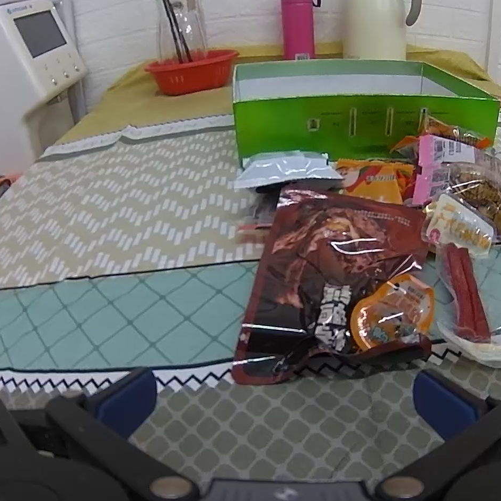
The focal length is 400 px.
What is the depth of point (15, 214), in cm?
34.2
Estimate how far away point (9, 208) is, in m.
0.36
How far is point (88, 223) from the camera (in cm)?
31.3
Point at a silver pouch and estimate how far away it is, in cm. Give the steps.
Location: (285, 170)
Endpoints: (240, 171), (333, 167)
Size in pixels = √((333 − 240)² + (171 − 167)²) = 93 px
Actual size ≈ 7.0 cm
Distance = focal length × actual size / size in pixels = 400 × 7.0 / 93 = 30.1 cm
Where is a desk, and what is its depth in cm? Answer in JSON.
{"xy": [76, 221], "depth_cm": 31.5}
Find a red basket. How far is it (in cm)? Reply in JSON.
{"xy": [192, 70], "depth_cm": 60.8}
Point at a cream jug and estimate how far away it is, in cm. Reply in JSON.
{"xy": [378, 9], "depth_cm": 61.0}
